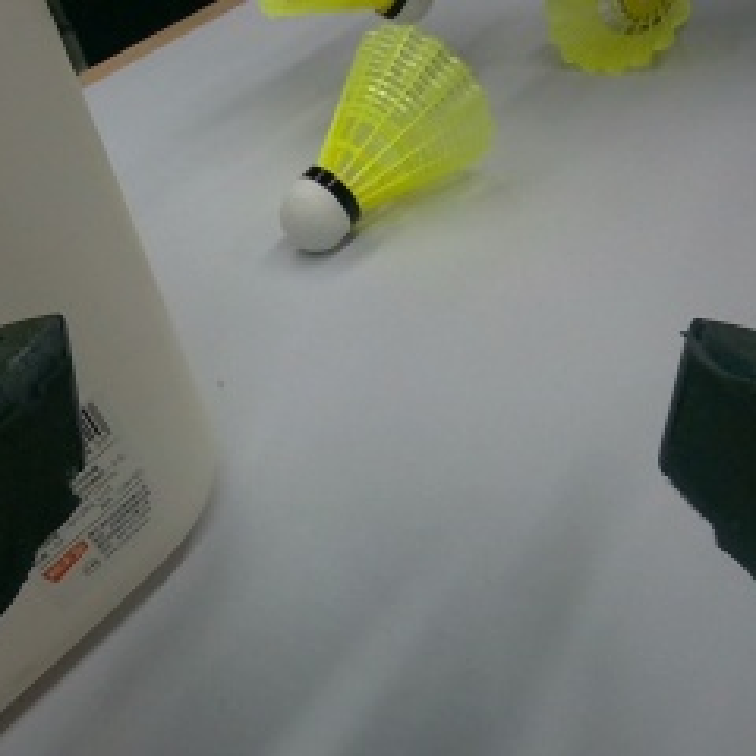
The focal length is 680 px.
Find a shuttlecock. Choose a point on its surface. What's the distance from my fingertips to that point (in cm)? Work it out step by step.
Where the fingertips would meet: pixel (389, 417), depth ≈ 11.2 cm
Shuttlecock: pixel (609, 33), depth ≈ 32.6 cm
Ahead = object depth - fingertip depth = 32.6 - 11.2 = 21.4 cm
Right of the fingertips ≈ 12.6 cm
Down from the fingertips ≈ -17.2 cm
Total distance = √(ahead² + right² + down²) = √(21.4² + 12.6² + (-17.2)²) = 30.2 cm
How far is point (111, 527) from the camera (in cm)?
14.4
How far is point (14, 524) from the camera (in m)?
0.075
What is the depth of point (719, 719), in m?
0.120
